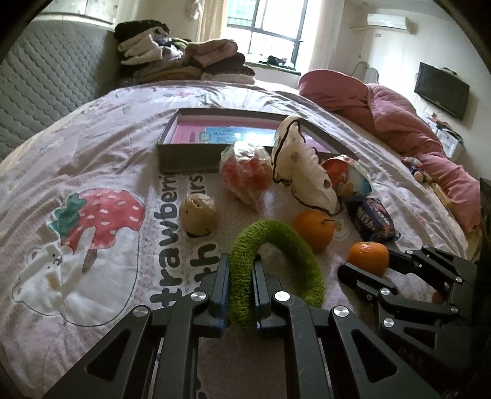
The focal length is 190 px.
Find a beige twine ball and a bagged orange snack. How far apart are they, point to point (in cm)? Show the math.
Beige twine ball: at (198, 213), depth ≈ 14.3 cm
Bagged orange snack: at (245, 172), depth ≈ 15.4 cm
Offset across the image ≈ 5.0 cm
Depth offset = 15.4 − 14.3 = 1.1 cm
Straight-line distance = √(offset across the image² + depth offset²) = √(5.0² + 1.1²) = 5.1 cm
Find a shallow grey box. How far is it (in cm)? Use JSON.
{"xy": [187, 156], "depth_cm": 21.1}
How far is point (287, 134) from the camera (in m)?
0.149
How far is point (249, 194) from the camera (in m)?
0.163
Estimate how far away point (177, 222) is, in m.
0.159
